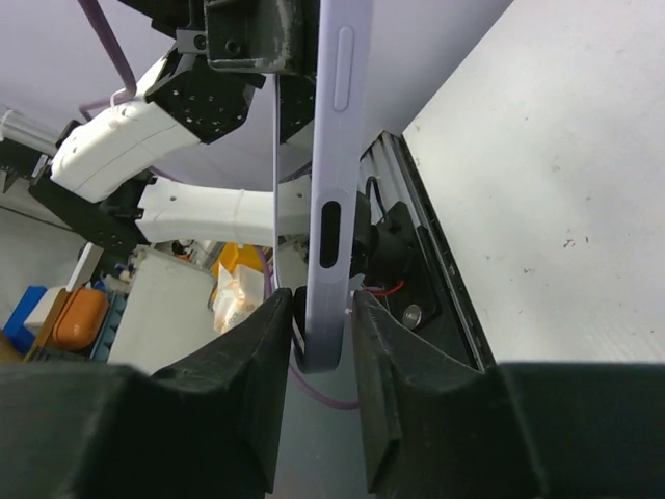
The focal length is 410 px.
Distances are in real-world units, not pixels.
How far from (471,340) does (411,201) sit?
23.2cm

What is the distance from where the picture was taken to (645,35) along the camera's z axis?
0.359 metres

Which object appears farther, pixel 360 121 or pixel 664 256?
pixel 664 256

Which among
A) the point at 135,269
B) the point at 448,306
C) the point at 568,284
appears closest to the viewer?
the point at 568,284

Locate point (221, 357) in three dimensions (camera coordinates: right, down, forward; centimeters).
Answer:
(-2.2, 2.2, 8.4)

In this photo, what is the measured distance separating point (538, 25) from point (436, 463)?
1.866 feet

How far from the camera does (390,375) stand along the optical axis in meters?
0.077

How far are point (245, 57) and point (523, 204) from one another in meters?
0.337

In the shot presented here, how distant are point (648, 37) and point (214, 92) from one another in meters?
0.375

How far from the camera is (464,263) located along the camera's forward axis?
444 mm

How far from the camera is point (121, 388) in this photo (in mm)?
36

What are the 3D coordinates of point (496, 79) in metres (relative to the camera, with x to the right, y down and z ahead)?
(0.209, -0.213, 0.512)

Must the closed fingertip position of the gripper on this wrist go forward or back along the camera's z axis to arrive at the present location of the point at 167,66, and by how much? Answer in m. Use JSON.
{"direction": "forward", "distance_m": 0.161}

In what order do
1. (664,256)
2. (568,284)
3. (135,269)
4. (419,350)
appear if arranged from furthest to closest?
(135,269), (568,284), (664,256), (419,350)

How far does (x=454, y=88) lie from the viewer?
58.4cm

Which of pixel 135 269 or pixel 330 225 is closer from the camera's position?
pixel 330 225

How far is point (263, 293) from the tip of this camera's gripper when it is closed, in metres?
0.772

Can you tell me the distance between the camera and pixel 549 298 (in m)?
0.346

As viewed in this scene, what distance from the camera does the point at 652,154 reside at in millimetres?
317

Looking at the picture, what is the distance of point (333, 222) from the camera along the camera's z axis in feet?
0.352

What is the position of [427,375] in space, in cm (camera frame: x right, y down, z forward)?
(1.7, 2.3, 7.3)

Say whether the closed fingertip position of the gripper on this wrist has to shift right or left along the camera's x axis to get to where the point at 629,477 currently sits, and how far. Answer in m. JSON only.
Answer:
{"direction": "right", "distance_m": 0.024}

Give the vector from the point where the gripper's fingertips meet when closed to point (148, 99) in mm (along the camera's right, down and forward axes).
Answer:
(-134, -130, 155)

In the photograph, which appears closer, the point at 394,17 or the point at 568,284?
the point at 568,284

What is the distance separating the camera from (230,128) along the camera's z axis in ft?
1.028

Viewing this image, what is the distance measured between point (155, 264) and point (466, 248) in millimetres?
2802

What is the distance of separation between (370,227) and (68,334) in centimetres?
224.3
